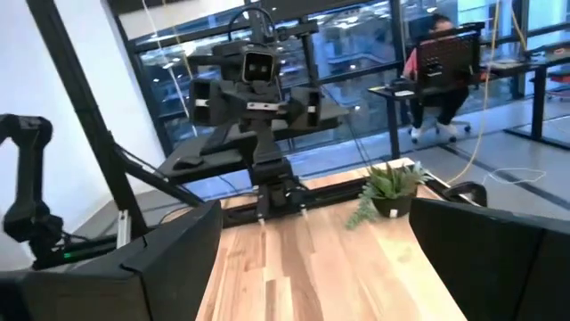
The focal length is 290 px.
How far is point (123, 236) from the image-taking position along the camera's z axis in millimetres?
665

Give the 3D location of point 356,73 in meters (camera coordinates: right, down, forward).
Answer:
(0.827, -1.088, 3.606)

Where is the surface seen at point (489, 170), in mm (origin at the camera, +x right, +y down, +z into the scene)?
(1666, 86, 2397)

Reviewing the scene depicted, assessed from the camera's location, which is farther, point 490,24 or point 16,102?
point 490,24

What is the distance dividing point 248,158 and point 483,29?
80.66 inches

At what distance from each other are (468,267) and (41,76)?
3.391 m

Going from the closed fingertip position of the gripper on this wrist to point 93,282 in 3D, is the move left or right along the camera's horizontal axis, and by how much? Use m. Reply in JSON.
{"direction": "left", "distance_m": 0.043}

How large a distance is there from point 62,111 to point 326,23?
9.603 feet

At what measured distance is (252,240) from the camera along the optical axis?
2.114 feet

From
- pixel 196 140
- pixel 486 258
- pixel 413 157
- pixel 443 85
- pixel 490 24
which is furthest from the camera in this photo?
pixel 490 24

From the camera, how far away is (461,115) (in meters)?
3.711

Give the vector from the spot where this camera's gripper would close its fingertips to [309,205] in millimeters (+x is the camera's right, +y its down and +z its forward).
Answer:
(36, 93, 608)

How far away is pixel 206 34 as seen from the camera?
3397 millimetres

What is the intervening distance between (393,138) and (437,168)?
0.483 metres

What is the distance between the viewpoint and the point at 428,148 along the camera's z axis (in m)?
3.113

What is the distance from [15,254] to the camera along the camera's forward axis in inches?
81.42

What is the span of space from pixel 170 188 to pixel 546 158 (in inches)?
117.82

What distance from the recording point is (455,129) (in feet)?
11.071

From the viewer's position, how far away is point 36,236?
0.684 metres

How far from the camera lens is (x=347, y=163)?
3.159m

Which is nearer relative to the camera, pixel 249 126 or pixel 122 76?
pixel 249 126

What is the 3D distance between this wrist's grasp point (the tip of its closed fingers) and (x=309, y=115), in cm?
34.7

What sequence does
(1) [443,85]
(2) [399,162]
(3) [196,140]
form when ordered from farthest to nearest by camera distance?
(1) [443,85]
(3) [196,140]
(2) [399,162]

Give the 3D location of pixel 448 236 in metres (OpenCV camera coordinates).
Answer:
(0.047, 0.022, 0.085)

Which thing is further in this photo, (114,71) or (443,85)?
(114,71)

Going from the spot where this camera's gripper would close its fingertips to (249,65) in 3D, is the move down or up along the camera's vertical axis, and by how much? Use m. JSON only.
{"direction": "up", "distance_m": 0.163}

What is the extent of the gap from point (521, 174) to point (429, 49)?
1230 millimetres
